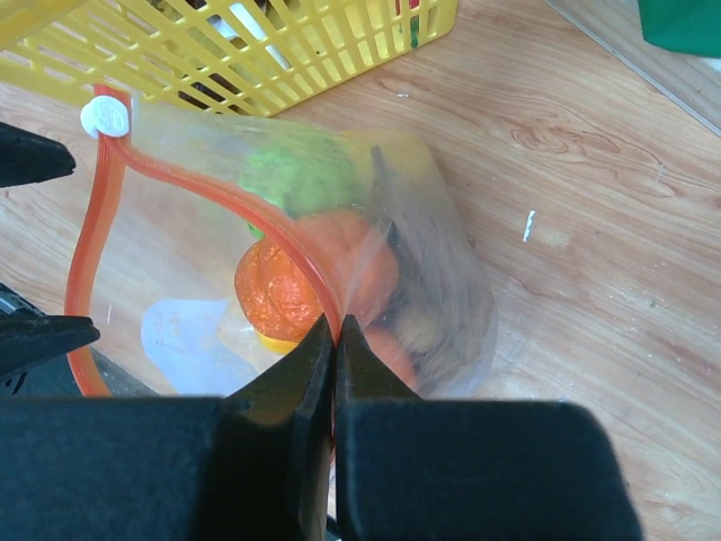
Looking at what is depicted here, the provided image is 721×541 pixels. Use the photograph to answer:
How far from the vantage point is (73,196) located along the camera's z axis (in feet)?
1.509

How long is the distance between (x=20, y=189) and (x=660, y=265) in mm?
624

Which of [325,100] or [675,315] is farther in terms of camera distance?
[325,100]

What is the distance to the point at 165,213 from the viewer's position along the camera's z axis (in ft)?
1.390

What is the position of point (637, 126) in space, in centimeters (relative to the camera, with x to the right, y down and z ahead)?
(21.8, -11.0, 33.8)

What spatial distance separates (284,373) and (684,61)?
13.99 inches

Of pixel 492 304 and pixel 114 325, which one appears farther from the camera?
pixel 114 325

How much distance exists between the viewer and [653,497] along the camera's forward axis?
0.319 metres

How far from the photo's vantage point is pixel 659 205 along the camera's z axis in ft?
1.086

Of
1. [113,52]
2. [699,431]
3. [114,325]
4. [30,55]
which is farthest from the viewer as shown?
[114,325]

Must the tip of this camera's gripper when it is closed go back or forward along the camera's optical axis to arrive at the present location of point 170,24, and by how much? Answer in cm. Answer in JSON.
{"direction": "forward", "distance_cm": 9.4}

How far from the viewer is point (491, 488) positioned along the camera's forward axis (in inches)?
1.16

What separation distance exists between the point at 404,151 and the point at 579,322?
0.196m

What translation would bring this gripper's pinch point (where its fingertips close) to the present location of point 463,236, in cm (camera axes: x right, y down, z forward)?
(9.4, -4.6, 21.2)

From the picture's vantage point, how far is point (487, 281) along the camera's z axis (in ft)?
1.170

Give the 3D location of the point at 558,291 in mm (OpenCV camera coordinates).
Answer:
(158, 19, 344)

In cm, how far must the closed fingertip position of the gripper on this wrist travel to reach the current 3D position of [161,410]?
11.7

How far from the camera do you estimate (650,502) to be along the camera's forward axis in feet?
1.047

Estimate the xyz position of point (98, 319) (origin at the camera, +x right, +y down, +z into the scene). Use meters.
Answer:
(-0.263, 0.053, 0.442)

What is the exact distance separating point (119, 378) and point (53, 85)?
28.6 centimetres

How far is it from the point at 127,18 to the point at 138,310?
0.284 metres

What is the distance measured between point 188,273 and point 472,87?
30.7 cm

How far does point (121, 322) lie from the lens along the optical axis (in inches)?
17.14

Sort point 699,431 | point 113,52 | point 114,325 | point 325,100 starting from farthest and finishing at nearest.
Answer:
point 114,325 → point 325,100 → point 699,431 → point 113,52

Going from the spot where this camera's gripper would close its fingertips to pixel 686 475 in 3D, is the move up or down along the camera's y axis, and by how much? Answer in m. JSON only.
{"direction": "down", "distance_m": 0.131}

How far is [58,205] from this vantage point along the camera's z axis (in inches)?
18.27
